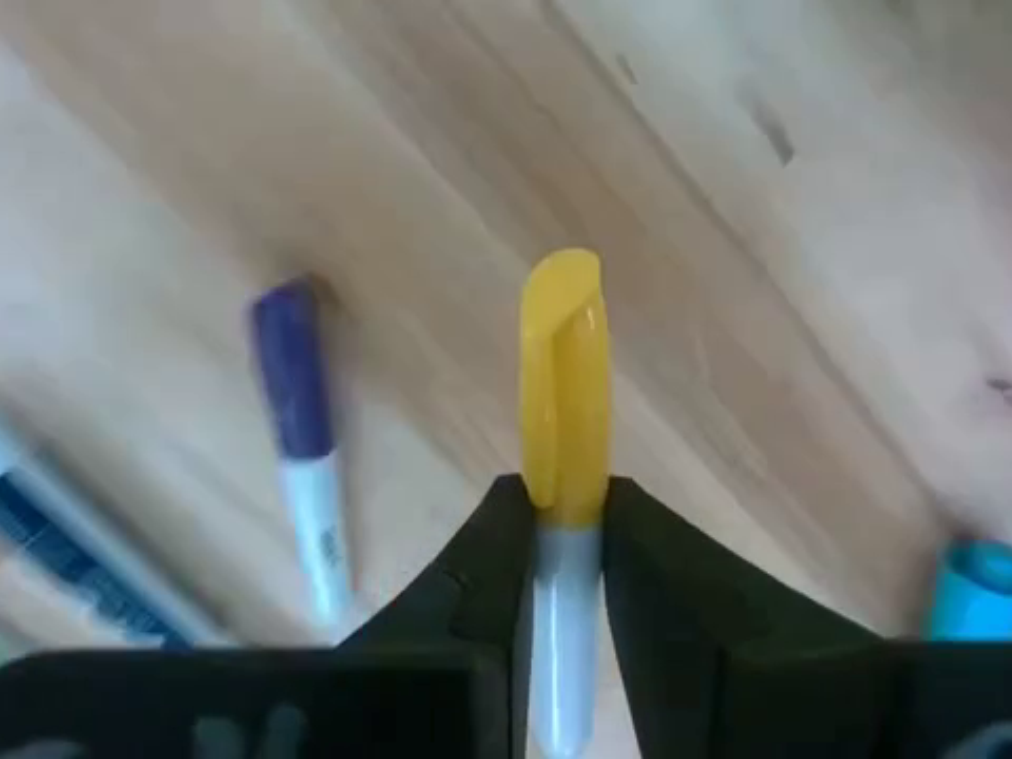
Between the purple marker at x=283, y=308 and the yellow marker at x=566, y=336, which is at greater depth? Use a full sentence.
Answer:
In this photo, of the purple marker at x=283, y=308 and the yellow marker at x=566, y=336, the more distant one is the purple marker.
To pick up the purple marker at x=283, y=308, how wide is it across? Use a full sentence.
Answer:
For the purple marker at x=283, y=308, the width is 0.011 m.
